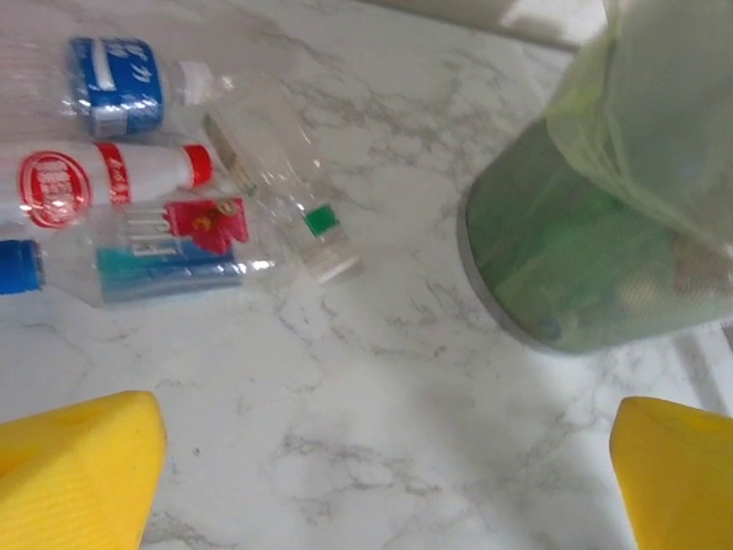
Find the distance between the point at (612,156) and the camera. Reply in plain English.
Relative to the camera, the point at (612,156) sits at a depth of 12.2 in.
Range to the point at (666,73)? Reply in plain English.
The camera sees the point at (666,73) at a depth of 10.6 in.
checking depth order, the point at (518,358) or the point at (651,472) nearer the camera? Reply in plain English.
Of the point at (651,472) and the point at (518,358), the one nearer the lens is the point at (651,472).
What distance separates the point at (538,513) from the point at (651,472)? Reply in plain English.
Going straight from the point at (538,513) to the point at (651,472) covers 14.8 in.
For the point at (538,513) and the point at (696,140), whose distance to the camera is larger? Reply in plain English.
Ranking the point at (538,513) and the point at (696,140) by depth, the farther comes out as the point at (538,513).
What depth would a depth sensor at the camera report for the point at (466,71)? Reply in plain English.
In this image, the depth of the point at (466,71) is roughly 23.3 in.
